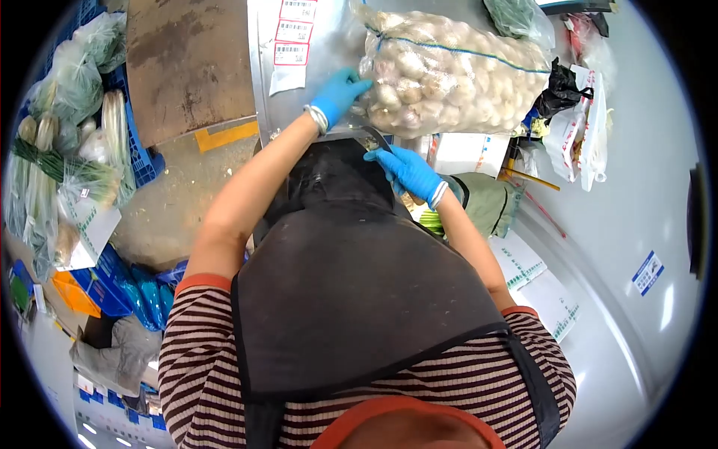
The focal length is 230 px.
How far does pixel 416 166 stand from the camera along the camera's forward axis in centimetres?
36.5

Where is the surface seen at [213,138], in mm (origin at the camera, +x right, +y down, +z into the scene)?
(-786, -468, 1047)

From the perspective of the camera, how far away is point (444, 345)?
0.421ft

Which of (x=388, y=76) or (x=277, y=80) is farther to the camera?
(x=277, y=80)

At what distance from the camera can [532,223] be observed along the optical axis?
1.458 meters

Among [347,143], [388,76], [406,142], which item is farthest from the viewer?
[406,142]

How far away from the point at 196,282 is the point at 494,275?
0.424 meters

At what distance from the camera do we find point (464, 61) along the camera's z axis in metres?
0.278

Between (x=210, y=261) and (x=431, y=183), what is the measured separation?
1.102 feet

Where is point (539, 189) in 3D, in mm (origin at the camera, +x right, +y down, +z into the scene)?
(1513, -266, 1414)

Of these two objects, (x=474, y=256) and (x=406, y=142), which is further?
(x=406, y=142)

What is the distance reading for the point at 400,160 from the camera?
0.377 metres

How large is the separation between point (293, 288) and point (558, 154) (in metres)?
1.063

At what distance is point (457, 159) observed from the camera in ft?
2.759

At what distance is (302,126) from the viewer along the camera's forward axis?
30.4cm

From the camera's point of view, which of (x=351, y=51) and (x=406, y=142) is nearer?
(x=351, y=51)

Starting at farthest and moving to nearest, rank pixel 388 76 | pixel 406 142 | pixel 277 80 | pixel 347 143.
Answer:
1. pixel 406 142
2. pixel 347 143
3. pixel 277 80
4. pixel 388 76

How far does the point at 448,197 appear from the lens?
0.347 metres

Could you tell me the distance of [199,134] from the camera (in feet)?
3.241

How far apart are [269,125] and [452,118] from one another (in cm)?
36.2

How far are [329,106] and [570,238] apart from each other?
223.3 centimetres

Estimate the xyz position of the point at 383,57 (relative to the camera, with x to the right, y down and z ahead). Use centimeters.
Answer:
(4.8, -27.1, 30.7)

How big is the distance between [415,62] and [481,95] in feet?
0.484
